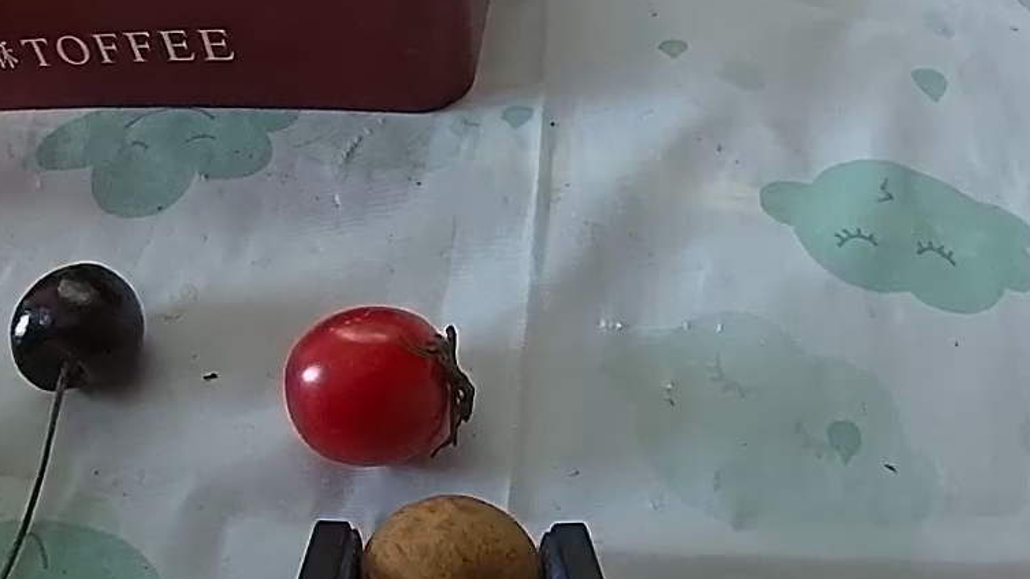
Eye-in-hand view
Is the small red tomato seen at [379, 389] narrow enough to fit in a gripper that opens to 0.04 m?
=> Yes
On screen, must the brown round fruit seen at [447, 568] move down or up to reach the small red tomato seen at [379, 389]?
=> up
